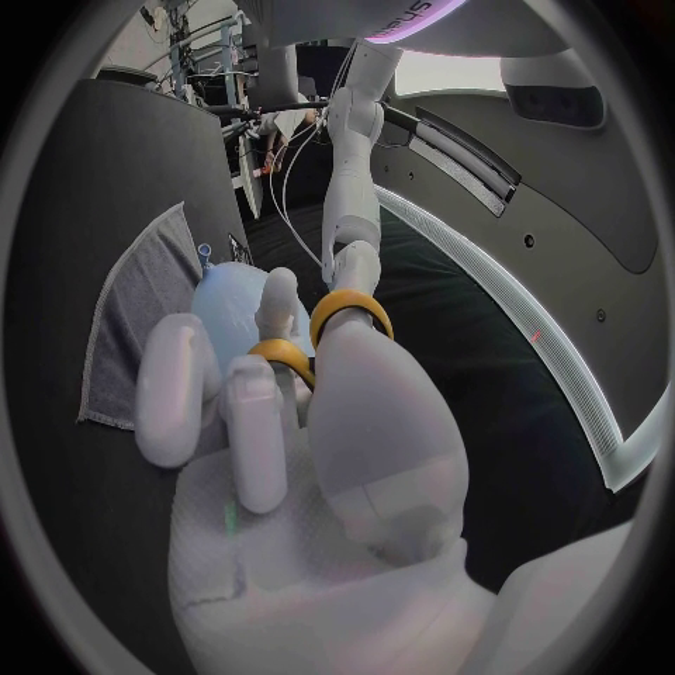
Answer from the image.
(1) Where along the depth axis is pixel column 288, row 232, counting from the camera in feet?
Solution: Estimated at 6.4 feet.
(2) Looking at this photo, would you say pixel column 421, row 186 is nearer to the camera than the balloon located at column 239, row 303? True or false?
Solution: False.
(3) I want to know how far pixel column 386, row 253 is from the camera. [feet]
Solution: 5.3 feet from the camera.
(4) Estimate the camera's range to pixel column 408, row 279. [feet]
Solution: Close to 4.5 feet.
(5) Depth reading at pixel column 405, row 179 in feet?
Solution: About 6.0 feet from the camera.
